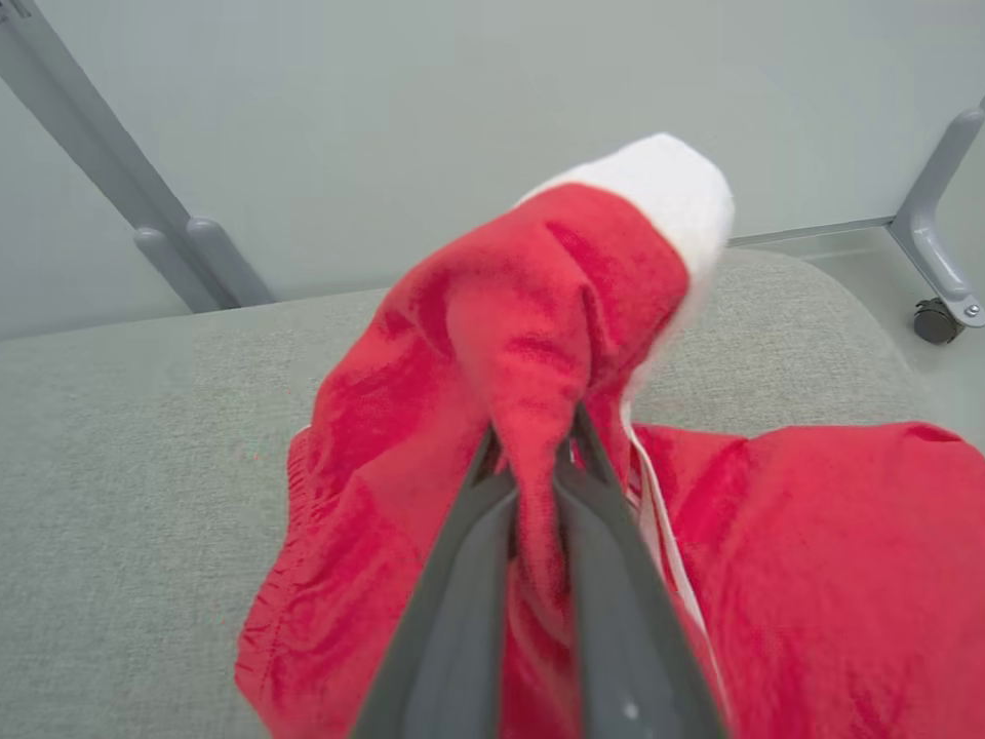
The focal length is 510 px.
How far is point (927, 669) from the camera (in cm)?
17.0
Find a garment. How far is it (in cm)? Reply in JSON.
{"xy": [860, 578], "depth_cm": 18.7}
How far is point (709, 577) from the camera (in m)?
0.19
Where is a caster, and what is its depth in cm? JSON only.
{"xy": [937, 326], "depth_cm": 69.9}
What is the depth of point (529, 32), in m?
0.48
